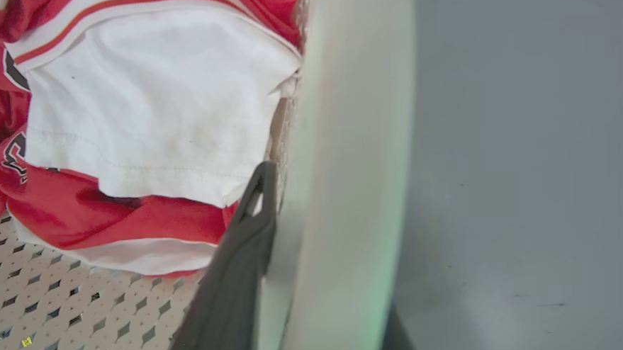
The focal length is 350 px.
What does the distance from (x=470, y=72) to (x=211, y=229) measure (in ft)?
0.60

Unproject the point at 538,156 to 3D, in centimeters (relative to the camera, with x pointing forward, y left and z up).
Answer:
(24.1, -15.0, 1.3)

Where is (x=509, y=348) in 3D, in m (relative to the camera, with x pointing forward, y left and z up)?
(0.303, -0.161, -0.142)

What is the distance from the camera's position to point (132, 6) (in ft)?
0.49

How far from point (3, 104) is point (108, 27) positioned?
0.09 meters

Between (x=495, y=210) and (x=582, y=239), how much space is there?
69 millimetres

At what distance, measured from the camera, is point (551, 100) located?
22.8 cm

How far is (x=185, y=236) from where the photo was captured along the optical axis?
186mm

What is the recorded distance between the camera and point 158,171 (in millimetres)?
174

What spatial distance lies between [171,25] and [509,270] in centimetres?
28.0

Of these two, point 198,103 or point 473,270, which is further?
point 473,270

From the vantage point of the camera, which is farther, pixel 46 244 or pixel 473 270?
pixel 473 270

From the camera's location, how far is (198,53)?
0.518ft

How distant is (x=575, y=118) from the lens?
0.23 metres

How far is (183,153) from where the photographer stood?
172mm

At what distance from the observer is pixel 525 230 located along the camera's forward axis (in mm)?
261

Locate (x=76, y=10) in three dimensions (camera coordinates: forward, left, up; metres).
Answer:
(0.152, 0.111, 0.078)

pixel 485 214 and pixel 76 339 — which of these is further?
pixel 485 214

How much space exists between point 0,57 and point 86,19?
0.06m

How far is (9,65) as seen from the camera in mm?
167

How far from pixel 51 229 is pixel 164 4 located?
0.14 m
